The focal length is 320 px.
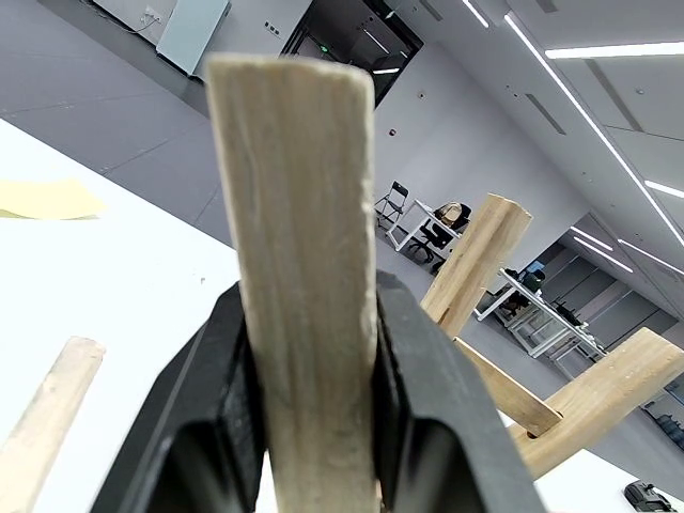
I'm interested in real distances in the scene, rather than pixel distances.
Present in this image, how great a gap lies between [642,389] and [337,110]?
242 mm

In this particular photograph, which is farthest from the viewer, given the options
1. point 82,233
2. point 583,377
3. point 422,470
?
point 82,233

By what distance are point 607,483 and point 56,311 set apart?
902mm

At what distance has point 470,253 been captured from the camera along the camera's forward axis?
176 mm

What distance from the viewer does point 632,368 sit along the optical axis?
19.2 cm

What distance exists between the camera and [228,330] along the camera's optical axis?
62 mm

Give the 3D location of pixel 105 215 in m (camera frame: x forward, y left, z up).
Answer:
(0.373, 0.265, 0.058)

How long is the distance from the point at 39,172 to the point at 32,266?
6.36 inches

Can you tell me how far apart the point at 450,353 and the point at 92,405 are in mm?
259

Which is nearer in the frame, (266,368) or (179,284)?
(266,368)

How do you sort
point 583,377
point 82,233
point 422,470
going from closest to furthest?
point 422,470, point 583,377, point 82,233

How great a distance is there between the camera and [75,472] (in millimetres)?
189

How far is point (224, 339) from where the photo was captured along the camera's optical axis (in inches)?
2.37

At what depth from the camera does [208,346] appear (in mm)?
59

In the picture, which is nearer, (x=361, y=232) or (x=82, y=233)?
(x=361, y=232)

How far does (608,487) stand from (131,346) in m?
0.828

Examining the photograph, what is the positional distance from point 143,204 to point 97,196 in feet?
0.185

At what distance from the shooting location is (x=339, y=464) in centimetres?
6.6

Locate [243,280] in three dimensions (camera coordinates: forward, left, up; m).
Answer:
(0.058, 0.017, -0.003)

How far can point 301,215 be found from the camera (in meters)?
0.056

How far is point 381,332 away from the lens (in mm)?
62

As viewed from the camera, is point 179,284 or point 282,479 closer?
point 282,479

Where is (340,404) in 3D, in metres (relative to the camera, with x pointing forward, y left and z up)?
(0.062, -0.001, -0.026)
